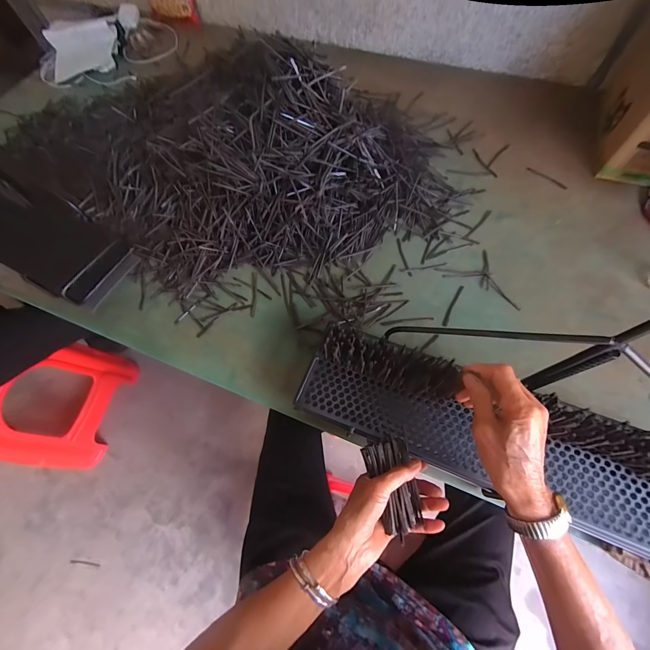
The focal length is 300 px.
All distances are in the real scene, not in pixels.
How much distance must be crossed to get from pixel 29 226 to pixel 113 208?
0.375m

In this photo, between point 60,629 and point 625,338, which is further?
point 60,629

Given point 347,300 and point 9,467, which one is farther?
point 9,467

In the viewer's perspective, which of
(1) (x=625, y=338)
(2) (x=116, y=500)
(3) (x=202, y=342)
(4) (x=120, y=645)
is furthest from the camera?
(2) (x=116, y=500)

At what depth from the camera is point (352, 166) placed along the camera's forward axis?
572mm

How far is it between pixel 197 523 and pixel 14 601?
2.000 ft

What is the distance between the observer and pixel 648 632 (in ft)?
2.575

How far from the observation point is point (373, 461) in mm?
365

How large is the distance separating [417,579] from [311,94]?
2.757 ft

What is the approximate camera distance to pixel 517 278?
1.937ft

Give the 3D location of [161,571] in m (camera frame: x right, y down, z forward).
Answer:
(-0.515, 0.781, 0.930)

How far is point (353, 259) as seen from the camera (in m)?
0.628

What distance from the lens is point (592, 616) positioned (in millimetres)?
245

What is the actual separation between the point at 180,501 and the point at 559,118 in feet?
5.177

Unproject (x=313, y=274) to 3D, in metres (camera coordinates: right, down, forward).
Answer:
(-0.023, -0.100, 0.614)

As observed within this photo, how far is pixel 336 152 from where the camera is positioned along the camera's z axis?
0.552m

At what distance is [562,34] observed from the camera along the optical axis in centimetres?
75.0

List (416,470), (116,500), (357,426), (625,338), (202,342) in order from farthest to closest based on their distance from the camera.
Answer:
(116,500) > (202,342) > (357,426) > (416,470) > (625,338)

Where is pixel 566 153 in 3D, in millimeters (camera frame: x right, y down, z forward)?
(566, -399, 697)

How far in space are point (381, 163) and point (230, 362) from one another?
0.500 metres

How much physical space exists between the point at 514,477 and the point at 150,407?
1.200m

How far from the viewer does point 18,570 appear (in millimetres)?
970

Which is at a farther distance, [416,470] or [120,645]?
[120,645]
